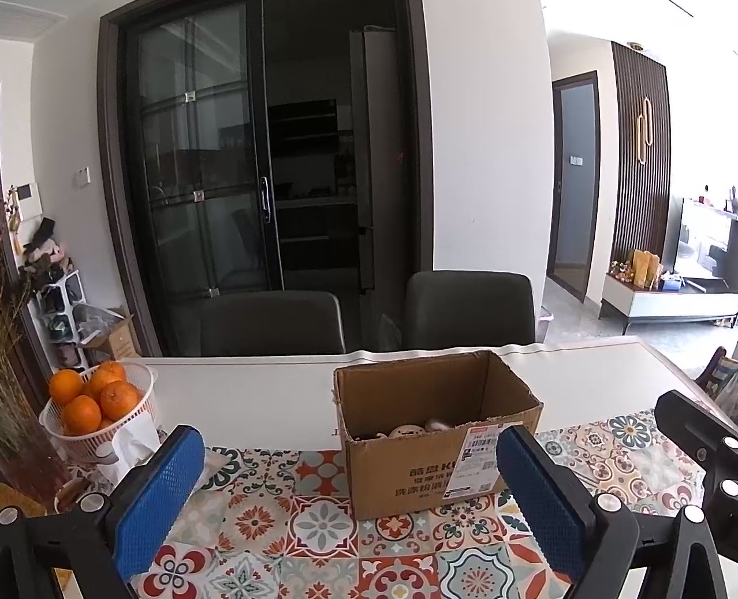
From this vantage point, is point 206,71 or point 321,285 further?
point 321,285

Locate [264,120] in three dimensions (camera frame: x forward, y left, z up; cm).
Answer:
(142.1, 45.9, 82.1)

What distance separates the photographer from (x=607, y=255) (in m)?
2.474

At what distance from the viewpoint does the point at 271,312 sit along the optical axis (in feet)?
2.783

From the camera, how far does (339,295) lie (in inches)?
118.49

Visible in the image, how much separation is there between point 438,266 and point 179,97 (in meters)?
1.505

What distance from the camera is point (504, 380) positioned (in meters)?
0.465

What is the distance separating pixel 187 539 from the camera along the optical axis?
34.9cm

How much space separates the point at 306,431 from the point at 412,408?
0.616 feet

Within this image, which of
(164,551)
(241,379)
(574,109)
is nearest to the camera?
(164,551)

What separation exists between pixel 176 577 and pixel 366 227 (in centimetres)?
169.3

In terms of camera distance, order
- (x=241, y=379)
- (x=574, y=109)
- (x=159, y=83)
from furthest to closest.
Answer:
(x=574, y=109)
(x=159, y=83)
(x=241, y=379)

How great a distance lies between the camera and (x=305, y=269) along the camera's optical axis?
356.3cm

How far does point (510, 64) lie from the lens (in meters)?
1.264

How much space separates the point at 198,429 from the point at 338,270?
3.027 meters

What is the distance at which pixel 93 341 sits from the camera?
142.6 cm

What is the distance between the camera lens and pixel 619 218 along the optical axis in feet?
7.541

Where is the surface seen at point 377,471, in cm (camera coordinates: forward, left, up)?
(36.0, -1.2, -18.9)

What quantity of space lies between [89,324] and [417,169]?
5.976ft

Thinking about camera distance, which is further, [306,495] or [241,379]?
[241,379]

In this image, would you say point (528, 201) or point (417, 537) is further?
point (528, 201)

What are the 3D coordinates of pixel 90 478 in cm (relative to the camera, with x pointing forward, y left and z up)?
(40.2, 46.8, -29.2)

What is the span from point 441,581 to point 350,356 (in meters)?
0.536
